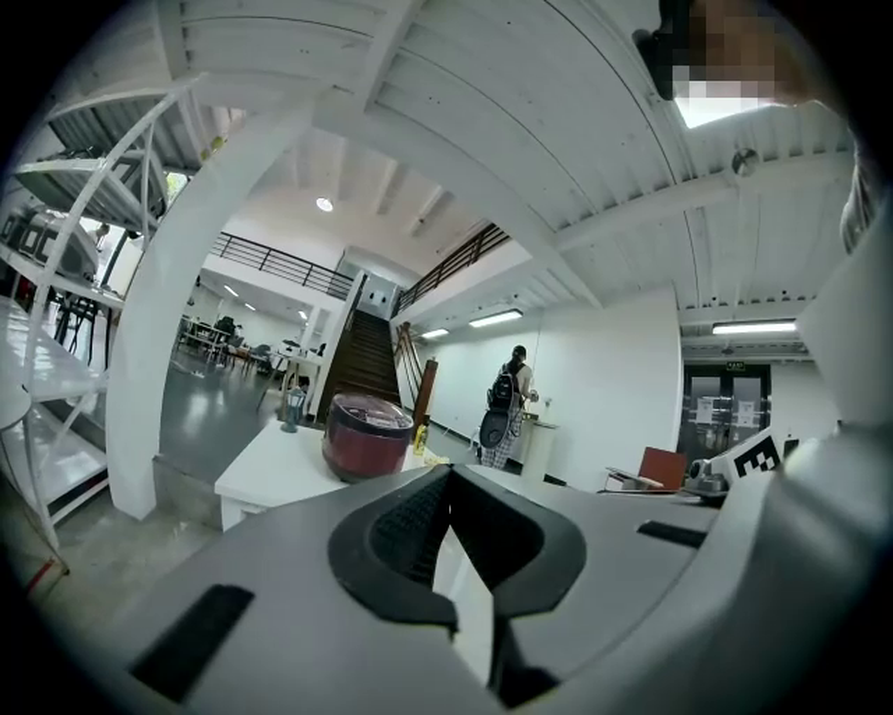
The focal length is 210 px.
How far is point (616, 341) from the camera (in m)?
2.18
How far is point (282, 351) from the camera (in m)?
4.71
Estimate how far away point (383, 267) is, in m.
7.41
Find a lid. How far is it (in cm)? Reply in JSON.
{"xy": [364, 414], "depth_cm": 55.0}
